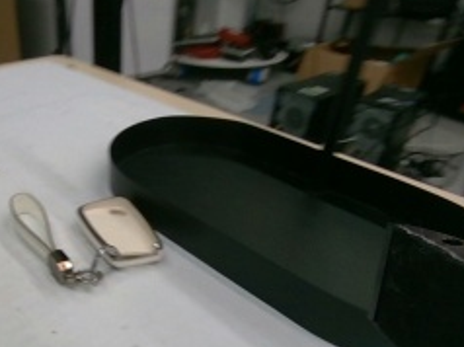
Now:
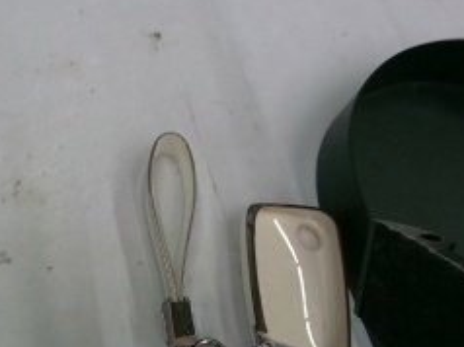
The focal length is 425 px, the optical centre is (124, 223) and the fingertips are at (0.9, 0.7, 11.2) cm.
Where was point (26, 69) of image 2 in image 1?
out of view
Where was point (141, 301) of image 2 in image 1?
[36, 273]
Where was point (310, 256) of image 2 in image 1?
[122, 217]
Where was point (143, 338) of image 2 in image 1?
[44, 288]
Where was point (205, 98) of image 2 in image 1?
[35, 186]
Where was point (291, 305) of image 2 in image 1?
[120, 237]
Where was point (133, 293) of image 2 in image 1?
[29, 272]
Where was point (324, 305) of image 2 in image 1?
[139, 233]
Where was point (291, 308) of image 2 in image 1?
[120, 238]
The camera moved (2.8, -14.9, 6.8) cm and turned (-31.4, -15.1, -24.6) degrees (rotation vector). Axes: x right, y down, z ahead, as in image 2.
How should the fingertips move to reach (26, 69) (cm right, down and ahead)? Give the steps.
In image 1: out of view, so can't triangulate
Depth by eye ≈ 21.0 cm
Right of the camera = (x - centre x) × depth / focal length = (26 - 124) × 21.0 / 425 = -4.8 cm
Down from the camera = (y - centre y) × depth / focal length = (69 - 223) × 21.0 / 425 = -7.6 cm
Offset = (right, down, depth) - fingertips = (-4.8, -7.6, 21.0) - (0.9, 0.7, 11.2) = (-5.7, -8.3, 9.8) cm
If I closed now, would that point be between the fingertips? no
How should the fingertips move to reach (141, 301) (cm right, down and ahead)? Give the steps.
In image 1: (36, 273)
Lens distortion: small
With the camera's turn undone = (36, 273) rotated by (31.4, 15.1, 24.6) degrees = (185, 14)
Parallax in y = 14 - 301 = -287 px
Pixels from centre = 14 - 223 = -209 px
Depth = (focal length × move down - pixels from centre × move ahead) / parallax = (425 × (-14.9) - (-209) × 6.8) / (-287) = (-6332.5 - (-1421.2)) / (-287) = -4911.3 / (-287) = 17.1 cm
Right of the camera = (x - centre x) × depth / focal length = (141 - 124) × 17.1 / 425 = 0.7 cm
Down from the camera = (y - centre y) × depth / focal length = (301 - 223) × 17.1 / 425 = 3.1 cm
Offset = (right, down, depth) - fingertips = (0.7, 3.1, 17.1) - (0.9, 0.7, 11.2) = (-0.2, 2.4, 5.9) cm
If I closed now, would that point be between the fingertips? no
